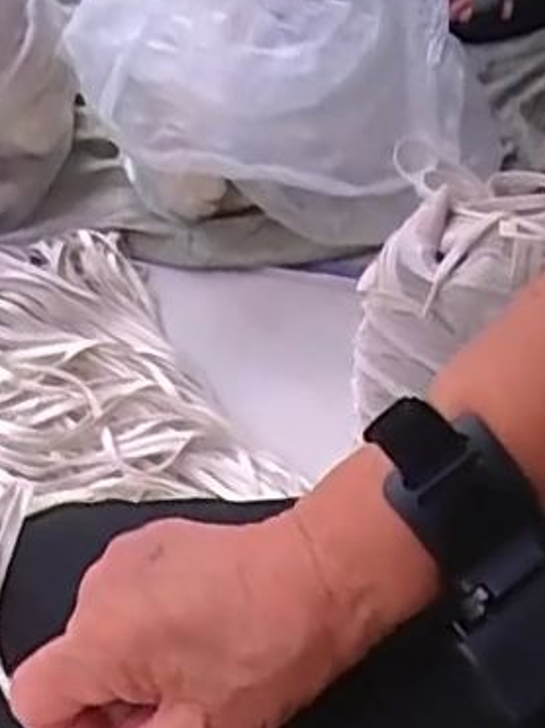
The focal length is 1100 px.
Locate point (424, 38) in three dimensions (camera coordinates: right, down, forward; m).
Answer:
(0.139, -0.297, 1.015)

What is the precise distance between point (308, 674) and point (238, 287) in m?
0.751

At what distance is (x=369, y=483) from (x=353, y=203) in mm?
687

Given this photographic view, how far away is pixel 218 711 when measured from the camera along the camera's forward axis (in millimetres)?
319

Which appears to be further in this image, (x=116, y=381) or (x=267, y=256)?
(x=267, y=256)

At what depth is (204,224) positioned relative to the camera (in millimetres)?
1052

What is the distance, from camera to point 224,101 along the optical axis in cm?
95.6

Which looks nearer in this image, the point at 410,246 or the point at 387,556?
the point at 387,556

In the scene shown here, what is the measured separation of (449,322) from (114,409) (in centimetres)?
36.2

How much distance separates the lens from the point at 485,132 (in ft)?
3.706

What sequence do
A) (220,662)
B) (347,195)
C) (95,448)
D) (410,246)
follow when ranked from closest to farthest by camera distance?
1. (220,662)
2. (410,246)
3. (95,448)
4. (347,195)

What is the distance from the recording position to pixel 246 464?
90.3cm

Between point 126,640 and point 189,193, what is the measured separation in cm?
78.5

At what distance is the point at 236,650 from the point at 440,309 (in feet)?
1.184

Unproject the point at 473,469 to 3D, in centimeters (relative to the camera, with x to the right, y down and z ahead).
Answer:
(5.8, 3.0, 31.3)

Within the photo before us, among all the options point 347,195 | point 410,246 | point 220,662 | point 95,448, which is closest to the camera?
point 220,662

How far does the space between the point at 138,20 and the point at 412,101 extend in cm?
26.7

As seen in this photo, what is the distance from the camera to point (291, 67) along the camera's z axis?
939mm

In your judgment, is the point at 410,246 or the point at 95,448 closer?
the point at 410,246

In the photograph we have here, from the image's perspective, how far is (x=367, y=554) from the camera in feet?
1.048

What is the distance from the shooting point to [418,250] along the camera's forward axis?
65.8 centimetres

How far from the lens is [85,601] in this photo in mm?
331

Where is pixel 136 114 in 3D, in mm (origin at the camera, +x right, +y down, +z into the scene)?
(-120, -220, 991)
